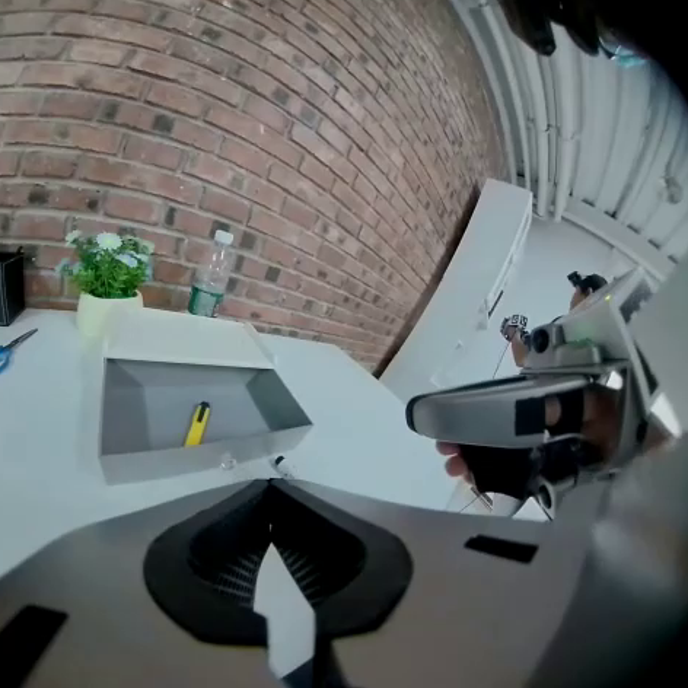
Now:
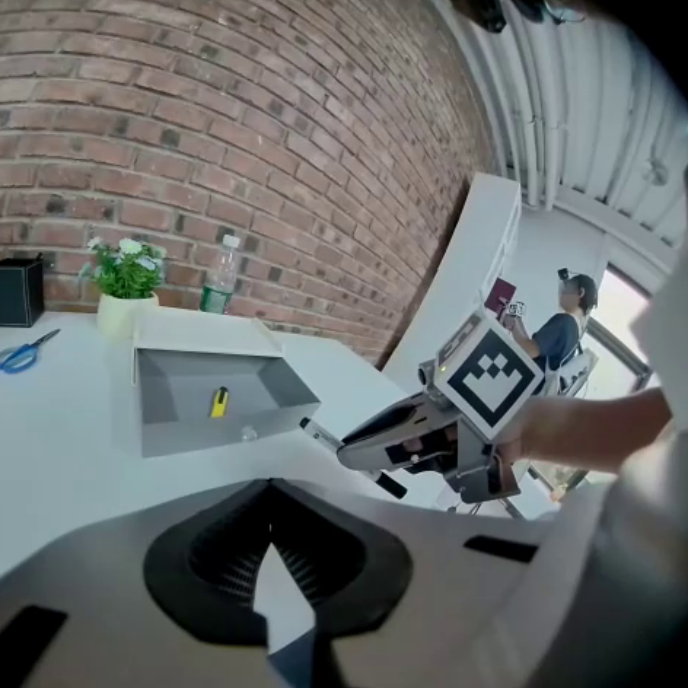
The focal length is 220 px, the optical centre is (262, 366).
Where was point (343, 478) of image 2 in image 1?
hidden
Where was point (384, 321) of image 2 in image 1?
[385, 326]
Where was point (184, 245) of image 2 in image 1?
[174, 240]
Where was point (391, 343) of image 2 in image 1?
[391, 349]
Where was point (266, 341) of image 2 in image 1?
[256, 350]
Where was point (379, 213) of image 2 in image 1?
[387, 214]
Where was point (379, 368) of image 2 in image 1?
[377, 375]
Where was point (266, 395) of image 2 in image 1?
[253, 412]
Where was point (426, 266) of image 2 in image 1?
[431, 271]
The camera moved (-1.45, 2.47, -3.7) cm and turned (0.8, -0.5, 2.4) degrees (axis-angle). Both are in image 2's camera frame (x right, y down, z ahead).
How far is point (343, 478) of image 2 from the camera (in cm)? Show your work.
Same point in image 1: hidden, so can't triangulate
Depth by eye ≈ 27.6 cm
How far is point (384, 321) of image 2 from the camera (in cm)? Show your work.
Same point in image 1: (385, 326)
Lens distortion: too large to triangulate
Depth by eye ≈ 107.7 cm
